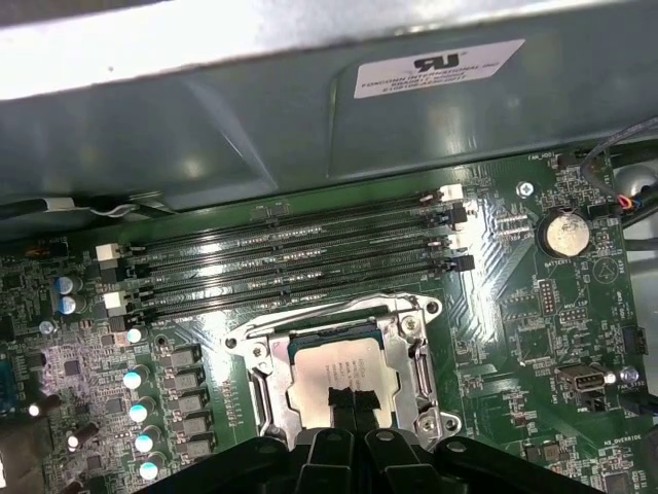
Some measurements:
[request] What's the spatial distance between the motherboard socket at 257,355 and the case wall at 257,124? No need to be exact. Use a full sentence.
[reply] Measured point to point, the motherboard socket at 257,355 and the case wall at 257,124 are 5 in apart.
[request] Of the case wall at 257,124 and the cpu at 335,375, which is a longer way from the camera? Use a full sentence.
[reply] Between the case wall at 257,124 and the cpu at 335,375, the greater distance from the camera belongs to the cpu.
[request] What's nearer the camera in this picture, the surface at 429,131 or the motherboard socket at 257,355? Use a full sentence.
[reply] The nearer to the camera, of the surface at 429,131 and the motherboard socket at 257,355, is the surface at 429,131.
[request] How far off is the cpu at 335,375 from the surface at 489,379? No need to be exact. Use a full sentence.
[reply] The estimated distance from the cpu at 335,375 to the surface at 489,379 is 3 in.
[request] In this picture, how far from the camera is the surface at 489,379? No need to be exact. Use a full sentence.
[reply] The surface at 489,379 lies at roughly 8 in from the camera.
